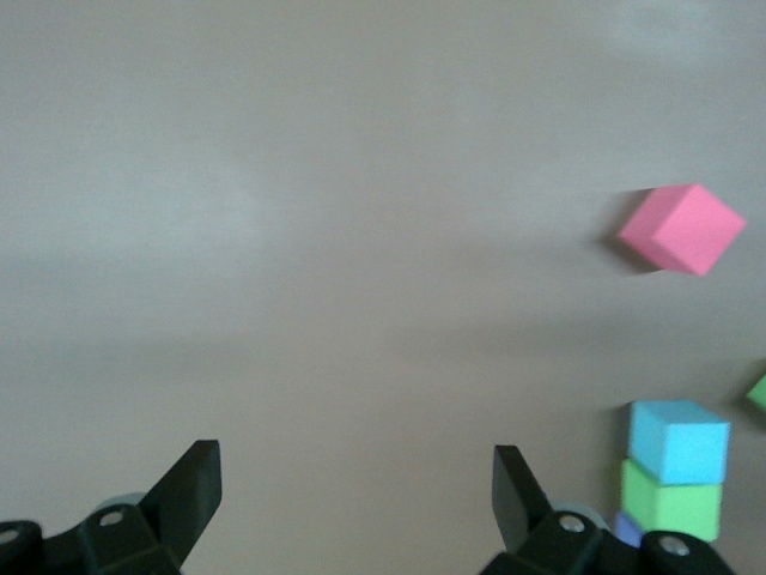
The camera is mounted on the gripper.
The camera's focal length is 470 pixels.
The red-pink block at (682,228) is the target; the vertical direction the green block at (661,508) needs to travel in the image is up.
the way the red-pink block at (682,228) has to move sideways to be horizontally centred in the shot: left.
The red-pink block at (682,228) is the target; the vertical direction the light blue block at (679,440) needs to travel in the image is up.
